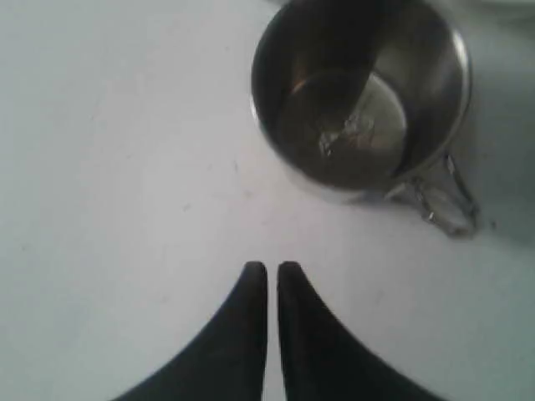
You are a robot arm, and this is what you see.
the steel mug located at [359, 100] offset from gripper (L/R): 5.2 cm to the right
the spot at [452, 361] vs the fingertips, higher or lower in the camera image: lower
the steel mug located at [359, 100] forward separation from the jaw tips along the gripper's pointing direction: 13.8 cm
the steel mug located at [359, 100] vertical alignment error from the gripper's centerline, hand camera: 3.2 cm up
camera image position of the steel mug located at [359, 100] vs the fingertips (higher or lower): higher
